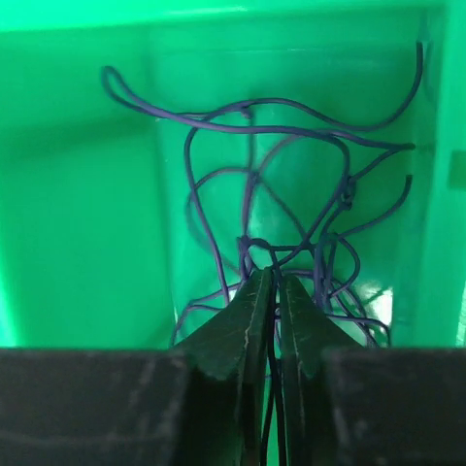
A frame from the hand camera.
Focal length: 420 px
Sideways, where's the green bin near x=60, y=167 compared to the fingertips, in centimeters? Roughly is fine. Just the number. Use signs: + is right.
-6
